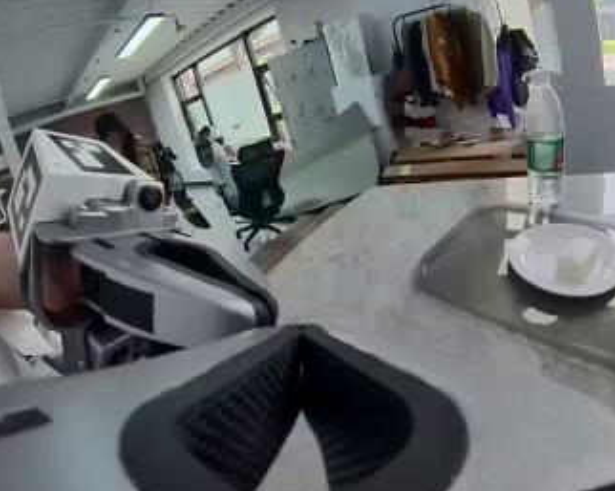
**Question:** Is it the case that the plate at pixel x=564, y=260 is closer to the camera than point x=203, y=109? Reply YES or NO.
**Answer:** YES

**Question:** Give the depth of point x=212, y=109 relative to the camera. Measure in metres. A rough figure will do. Answer in a sentence.
**Answer:** The camera sees point x=212, y=109 at a depth of 4.8 metres.

**Question:** Find the distance between point x=331, y=134 and the camera. Measure in metres. A rough figure will do. Answer in a sentence.
**Answer:** The distance from the camera to point x=331, y=134 is 3.0 metres.

**Question:** Is the distance from the camera to point x=432, y=295 greater than the distance to point x=275, y=44? Reply YES or NO.
**Answer:** NO

**Question:** I'd like the distance from the camera to point x=323, y=6. Measure in metres. A rough figure will do. Answer in a sentence.
**Answer:** In this image, the depth of point x=323, y=6 is roughly 2.6 metres.

**Question:** Distance of point x=432, y=295 relative to the plate at pixel x=564, y=260 (metres)? A rough figure will do. Answer in a sentence.
**Answer:** From the plate at pixel x=564, y=260 to point x=432, y=295 it is 0.2 metres.

